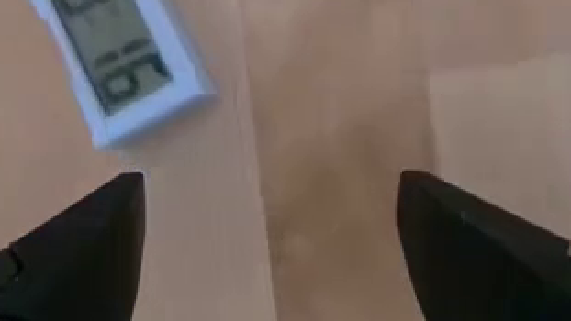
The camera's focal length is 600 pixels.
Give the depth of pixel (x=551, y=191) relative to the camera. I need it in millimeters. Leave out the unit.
160
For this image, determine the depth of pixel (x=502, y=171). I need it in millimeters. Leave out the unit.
161
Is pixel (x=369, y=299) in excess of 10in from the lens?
Nope.
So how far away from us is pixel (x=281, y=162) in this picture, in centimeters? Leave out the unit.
16.6
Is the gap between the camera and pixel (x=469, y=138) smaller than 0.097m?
Nope.
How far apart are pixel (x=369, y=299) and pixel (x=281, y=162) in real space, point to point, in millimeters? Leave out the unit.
43
